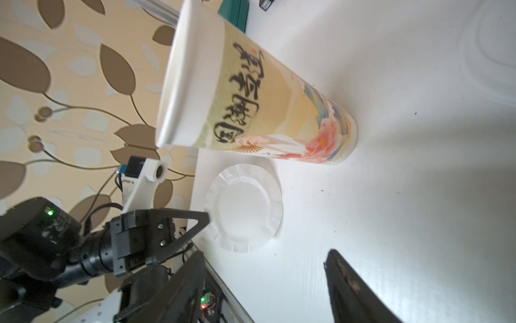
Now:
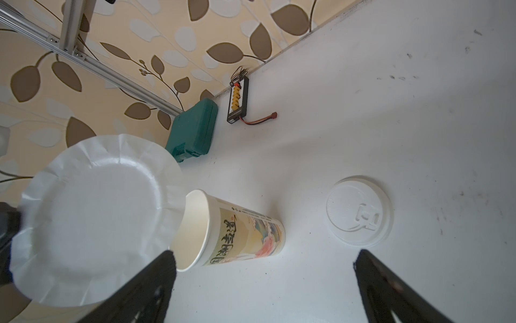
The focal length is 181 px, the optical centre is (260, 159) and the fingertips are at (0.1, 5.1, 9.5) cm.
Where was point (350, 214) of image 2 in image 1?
out of view
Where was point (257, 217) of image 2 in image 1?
[308, 84]
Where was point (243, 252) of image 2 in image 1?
[281, 131]
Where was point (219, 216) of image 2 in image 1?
[221, 30]
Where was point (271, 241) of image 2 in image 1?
[334, 130]
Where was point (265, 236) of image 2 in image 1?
[324, 117]
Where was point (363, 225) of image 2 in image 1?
out of view
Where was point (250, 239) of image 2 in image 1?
[295, 109]
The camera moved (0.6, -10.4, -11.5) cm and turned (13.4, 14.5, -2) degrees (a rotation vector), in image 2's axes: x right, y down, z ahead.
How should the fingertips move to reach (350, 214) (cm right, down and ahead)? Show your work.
In image 1: out of view, so can't triangulate
Depth: about 25.7 cm
Right of the camera: about 12.7 cm
Down from the camera: about 7.3 cm
Offset = (right, down, depth) - fingertips = (12.7, 7.3, 25.7) - (0.1, 5.1, 9.5) = (12.6, 2.2, 16.2) cm
Would closing now pinch that exact spot? no
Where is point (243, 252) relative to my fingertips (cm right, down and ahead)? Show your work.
In image 1: (281, 131)
Lens distortion: small, but non-square pixels can throw off triangulation
Depth: about 24.3 cm
Right of the camera: about -2.3 cm
Down from the camera: about 11.6 cm
Offset = (right, down, depth) - fingertips = (-2.3, 11.6, 24.3) - (0.1, 5.1, 9.5) = (-2.4, 6.5, 14.8) cm
Would closing now pinch that exact spot? no
